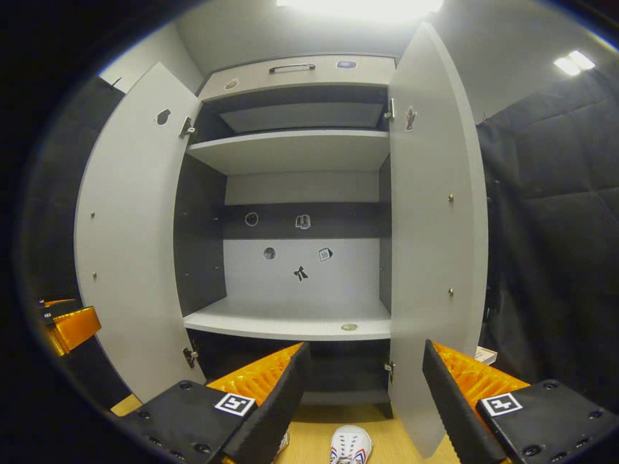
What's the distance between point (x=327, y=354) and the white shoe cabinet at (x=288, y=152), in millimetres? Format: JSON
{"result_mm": 634}
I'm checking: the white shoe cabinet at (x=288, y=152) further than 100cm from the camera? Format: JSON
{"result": false}
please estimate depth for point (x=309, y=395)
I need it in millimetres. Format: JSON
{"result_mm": 391}
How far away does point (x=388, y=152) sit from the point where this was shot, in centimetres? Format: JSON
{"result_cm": 52.1}
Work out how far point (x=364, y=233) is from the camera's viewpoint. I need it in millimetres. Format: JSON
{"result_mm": 681}
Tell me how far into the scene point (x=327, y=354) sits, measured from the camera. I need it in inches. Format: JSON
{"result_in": 22.8}
